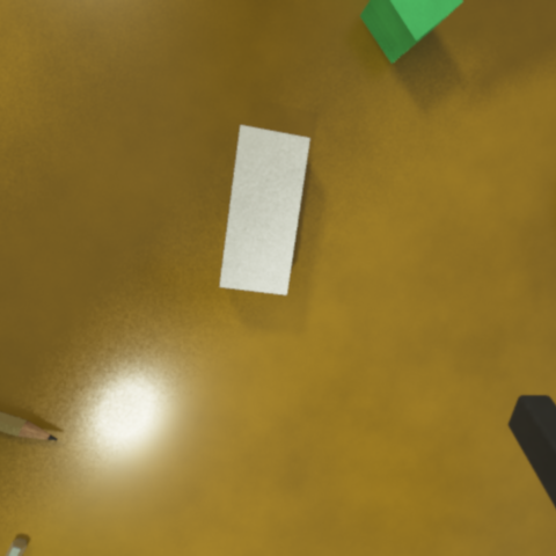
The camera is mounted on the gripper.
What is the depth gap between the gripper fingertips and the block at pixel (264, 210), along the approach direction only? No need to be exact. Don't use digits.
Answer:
thirteen centimetres
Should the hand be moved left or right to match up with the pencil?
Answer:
left
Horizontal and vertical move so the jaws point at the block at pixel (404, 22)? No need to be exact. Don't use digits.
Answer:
right: six centimetres, up: eight centimetres
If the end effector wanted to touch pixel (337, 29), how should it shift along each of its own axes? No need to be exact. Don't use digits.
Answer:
right: three centimetres, up: seven centimetres, forward: nineteen centimetres
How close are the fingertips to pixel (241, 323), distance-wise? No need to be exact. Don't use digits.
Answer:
fifteen centimetres
